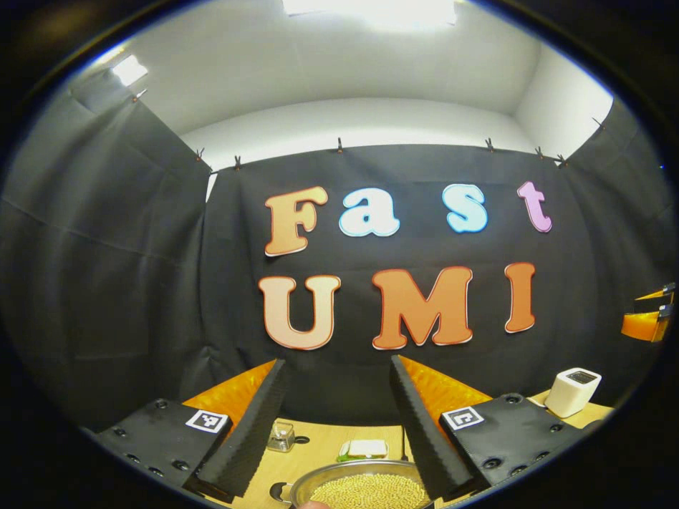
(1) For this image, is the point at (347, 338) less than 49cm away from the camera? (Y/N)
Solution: N.
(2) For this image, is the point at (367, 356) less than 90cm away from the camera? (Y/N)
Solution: Y.
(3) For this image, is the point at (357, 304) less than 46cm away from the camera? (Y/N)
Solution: N.
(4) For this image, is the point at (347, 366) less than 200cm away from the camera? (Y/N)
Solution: Y.
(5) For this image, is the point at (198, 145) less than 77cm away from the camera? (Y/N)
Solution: N.
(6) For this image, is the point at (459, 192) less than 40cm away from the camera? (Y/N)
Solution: N.
